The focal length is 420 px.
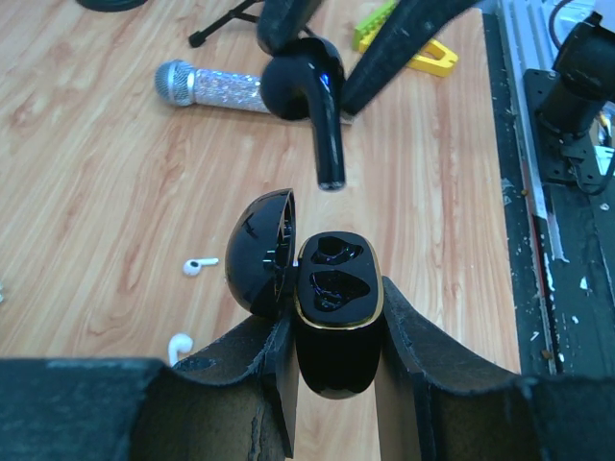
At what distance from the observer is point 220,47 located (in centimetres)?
57.5

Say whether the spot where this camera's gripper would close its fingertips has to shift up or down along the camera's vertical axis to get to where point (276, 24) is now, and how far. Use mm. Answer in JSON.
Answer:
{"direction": "up", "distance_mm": 57}

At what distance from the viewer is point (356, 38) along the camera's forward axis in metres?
0.570

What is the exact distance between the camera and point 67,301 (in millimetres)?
382

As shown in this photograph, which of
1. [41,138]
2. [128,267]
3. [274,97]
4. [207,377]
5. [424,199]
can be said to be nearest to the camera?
[207,377]

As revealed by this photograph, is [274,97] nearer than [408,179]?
Yes

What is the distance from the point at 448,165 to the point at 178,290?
12.59 inches

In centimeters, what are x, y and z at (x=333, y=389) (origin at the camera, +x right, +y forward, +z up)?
(0.7, 10.5, -4.0)

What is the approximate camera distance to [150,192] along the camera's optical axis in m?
0.445

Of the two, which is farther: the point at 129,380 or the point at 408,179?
the point at 408,179

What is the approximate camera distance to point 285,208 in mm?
110

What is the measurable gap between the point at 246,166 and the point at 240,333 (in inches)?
15.24

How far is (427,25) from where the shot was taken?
0.067m

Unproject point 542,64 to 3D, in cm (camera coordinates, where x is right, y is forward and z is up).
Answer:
(34.3, 57.8, 24.3)

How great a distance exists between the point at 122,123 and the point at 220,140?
0.116 meters

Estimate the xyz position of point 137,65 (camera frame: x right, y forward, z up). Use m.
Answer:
(-0.215, 0.550, 0.211)

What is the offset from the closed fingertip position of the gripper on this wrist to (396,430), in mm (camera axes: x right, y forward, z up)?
(7, -61, -24)

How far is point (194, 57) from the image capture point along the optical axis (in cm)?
56.3

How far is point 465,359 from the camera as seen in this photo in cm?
7.8

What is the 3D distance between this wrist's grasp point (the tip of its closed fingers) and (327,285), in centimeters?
4.1

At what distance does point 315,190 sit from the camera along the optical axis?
17.72 inches

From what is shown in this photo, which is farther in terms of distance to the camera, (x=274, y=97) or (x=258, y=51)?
(x=258, y=51)

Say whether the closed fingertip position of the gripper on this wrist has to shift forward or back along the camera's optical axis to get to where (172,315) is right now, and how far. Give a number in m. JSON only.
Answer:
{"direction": "forward", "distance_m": 0.226}

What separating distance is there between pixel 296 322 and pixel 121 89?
20.35 inches

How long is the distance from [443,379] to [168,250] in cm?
37.7

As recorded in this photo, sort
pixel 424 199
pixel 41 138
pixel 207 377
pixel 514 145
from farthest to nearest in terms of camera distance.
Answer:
pixel 514 145, pixel 41 138, pixel 424 199, pixel 207 377

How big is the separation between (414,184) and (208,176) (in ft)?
0.740
